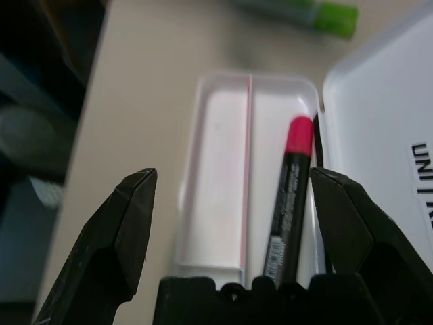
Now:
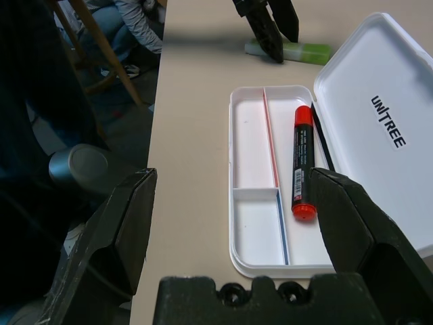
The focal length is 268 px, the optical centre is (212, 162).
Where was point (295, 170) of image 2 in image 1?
[272, 238]
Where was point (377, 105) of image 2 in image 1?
[422, 161]
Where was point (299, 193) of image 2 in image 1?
hidden
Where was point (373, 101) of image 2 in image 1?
[415, 150]
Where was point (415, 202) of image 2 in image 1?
out of view
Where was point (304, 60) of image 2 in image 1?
[318, 27]
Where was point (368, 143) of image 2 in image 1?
hidden
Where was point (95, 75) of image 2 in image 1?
out of view
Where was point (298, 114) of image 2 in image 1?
[292, 133]
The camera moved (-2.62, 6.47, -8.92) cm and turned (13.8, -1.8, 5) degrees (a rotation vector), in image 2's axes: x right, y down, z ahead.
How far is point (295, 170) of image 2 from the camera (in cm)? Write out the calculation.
Same point in image 1: (272, 238)
Lens distortion: small
Corrected for the turn = (272, 238) rotated by (-13.8, 1.8, -5) degrees = (298, 309)
Parallax in y = 309 − 170 = 139 px
Pixels from centre = 309 − 162 = 147 px
Depth = (focal length × move down − pixels from centre × move ahead) ÷ parallax = (268 × 6.47 − 147 × (-8.92)) ÷ 139 = (1733.96 − (-1311.24)) ÷ 139 = 3045.2 ÷ 139 = 21.9 cm
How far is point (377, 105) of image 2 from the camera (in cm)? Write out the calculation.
Same point in image 1: (422, 161)
Lens distortion: small
Corrected for the turn = (422, 161) rotated by (-13.8, 1.8, -5) degrees = (442, 208)
Parallax in y = 208 − 105 = 103 px
Pixels from centre = 208 − 162 = 46 px
Depth = (focal length × move down − pixels from centre × move ahead) ÷ parallax = (268 × 6.47 − 46 × (-8.92)) ÷ 103 = (1733.96 − (-410.32)) ÷ 103 = 2144.28 ÷ 103 = 20.8 cm
